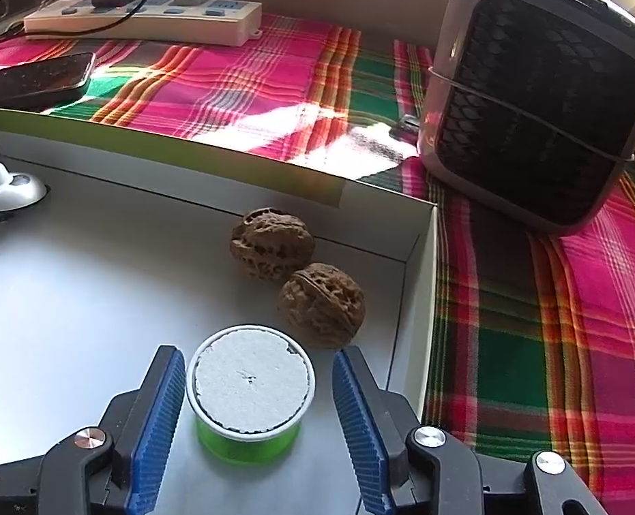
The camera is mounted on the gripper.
**camera to pixel column 567, row 52 distance pls
Round it. Answer in a sentence.**
The z-distance from the camera to pixel column 567, row 52 is 0.15 m.

**What's the depth to pixel column 408, row 377? Round it. Answer in a sentence.**
The camera sees pixel column 408, row 377 at a depth of 0.12 m.

**Which one is farther, camera-wise: pixel column 151, row 293 or pixel column 129, row 453? Answer in a sentence.**
In terms of distance to the camera, between pixel column 151, row 293 and pixel column 129, row 453 the larger belongs to pixel column 151, row 293.

**Is the camera closer to pixel column 410, row 167 than to pixel column 549, row 28? Return a boolean.**
False

**Please report the distance between the lens and pixel column 153, row 118. Round it. Answer in a sentence.**
The depth of pixel column 153, row 118 is 0.23 m.

**distance pixel column 408, row 377 and pixel column 567, row 52
Round it. Answer in a sentence.**
The real-world distance between pixel column 408, row 377 and pixel column 567, row 52 is approximately 0.16 m.

**Could you work out the distance between pixel column 153, row 118 and pixel column 410, row 167? Round it. Answer in a sentence.**
The segment joining pixel column 153, row 118 and pixel column 410, row 167 has a length of 0.16 m.

